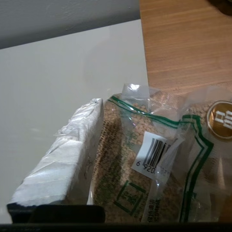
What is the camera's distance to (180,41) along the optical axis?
0.544 ft

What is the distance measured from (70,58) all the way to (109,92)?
0.312 feet

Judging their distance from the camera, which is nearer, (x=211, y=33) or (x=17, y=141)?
(x=211, y=33)

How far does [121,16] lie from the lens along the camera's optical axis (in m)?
0.386

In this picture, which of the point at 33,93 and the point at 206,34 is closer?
the point at 206,34

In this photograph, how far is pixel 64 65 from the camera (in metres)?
0.369

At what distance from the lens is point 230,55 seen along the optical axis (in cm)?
15.2

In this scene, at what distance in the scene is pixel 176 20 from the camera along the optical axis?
0.171 metres

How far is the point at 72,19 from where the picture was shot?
393 mm

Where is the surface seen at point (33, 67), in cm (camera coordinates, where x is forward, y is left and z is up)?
(38.5, 13.9, 8.4)

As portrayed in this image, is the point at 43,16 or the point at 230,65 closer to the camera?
the point at 230,65

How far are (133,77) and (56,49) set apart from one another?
151mm

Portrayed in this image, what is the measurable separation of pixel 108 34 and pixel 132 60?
0.067 m

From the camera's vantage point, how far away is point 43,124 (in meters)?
0.353

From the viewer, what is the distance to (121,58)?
0.341 m

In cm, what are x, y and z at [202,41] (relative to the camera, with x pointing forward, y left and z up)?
(16.1, -7.1, 6.1)

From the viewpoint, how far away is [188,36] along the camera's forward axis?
0.165 m

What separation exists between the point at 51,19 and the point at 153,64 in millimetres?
296

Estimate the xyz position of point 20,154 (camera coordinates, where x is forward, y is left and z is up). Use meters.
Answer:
(0.352, 0.146, -0.059)

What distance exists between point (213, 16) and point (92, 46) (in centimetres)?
23.5

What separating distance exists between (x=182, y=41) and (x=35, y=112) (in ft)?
0.899
